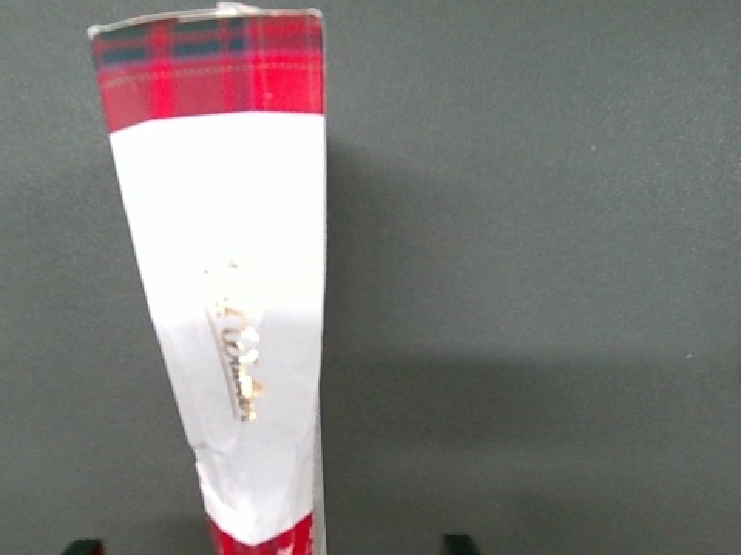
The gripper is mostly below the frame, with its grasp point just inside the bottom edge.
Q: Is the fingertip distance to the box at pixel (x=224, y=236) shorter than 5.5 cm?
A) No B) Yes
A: A
